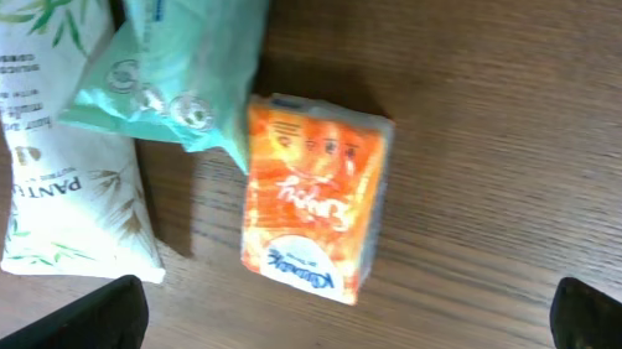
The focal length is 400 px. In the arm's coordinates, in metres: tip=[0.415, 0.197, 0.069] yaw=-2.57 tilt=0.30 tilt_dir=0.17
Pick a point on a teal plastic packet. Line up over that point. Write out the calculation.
Teal plastic packet: pixel (167, 81)
Going straight down, the gripper lands at: (396, 184)
Gap right in the picture ≈ -0.068 m
Gap up in the picture ≈ 0.045 m
Picture right, in the arm's axes = (cos(yaw), sin(yaw)) = (cos(-2.57), sin(-2.57)) = (-0.841, -0.541)
Picture up, in the arm's axes = (-sin(yaw), cos(yaw)) = (0.541, -0.841)
Move = gap right × picture right + gap up × picture up = -0.068 × (-0.841, -0.541) + 0.045 × (0.541, -0.841) = (0.082, -0.001) m
Goal = tip + move = (0.415, 0.197) + (0.082, -0.001) = (0.497, 0.196) m
Distance to move = √(0.082² + (-0.001)²) = 0.082 m
Lined up to begin with (within 0.02 m)? 0.082 ≥ 0.02, so no
